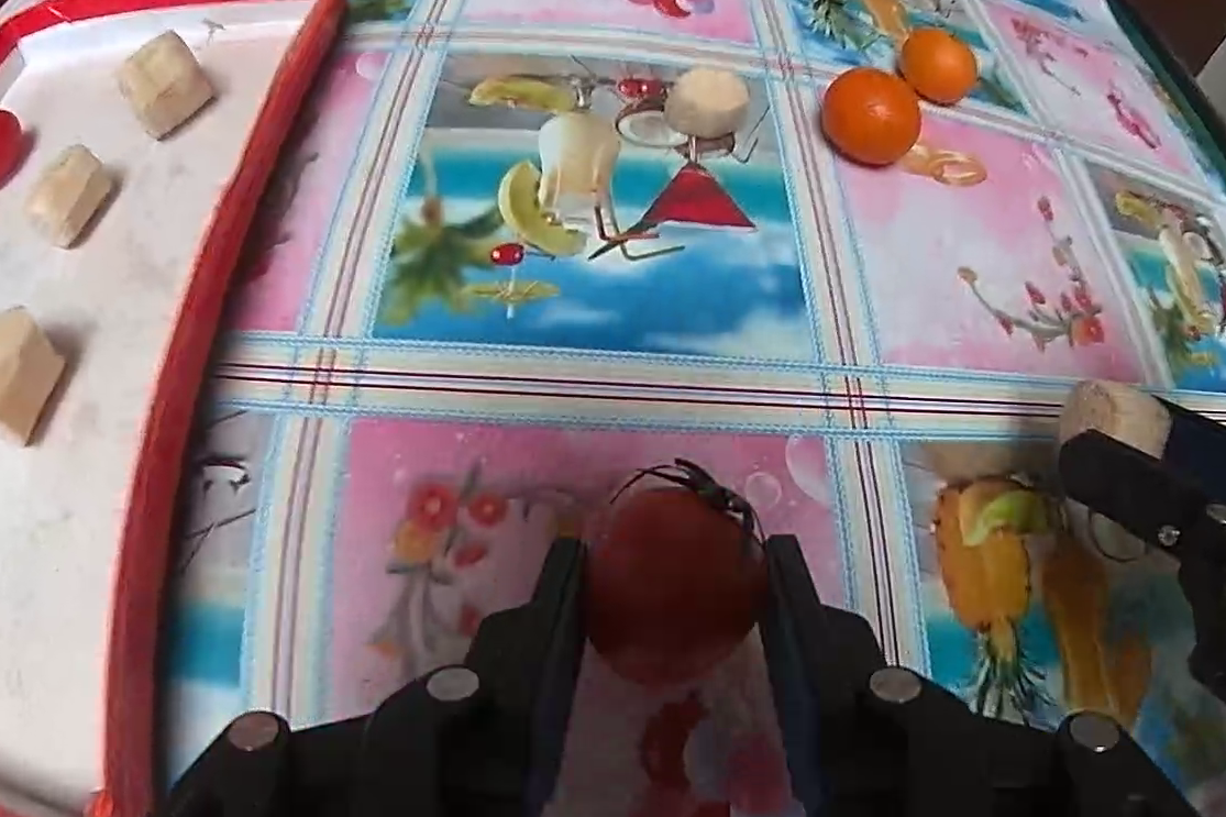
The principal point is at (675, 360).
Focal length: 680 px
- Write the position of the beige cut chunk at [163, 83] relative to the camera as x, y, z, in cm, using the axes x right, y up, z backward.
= (-16.4, 9.7, -15.7)
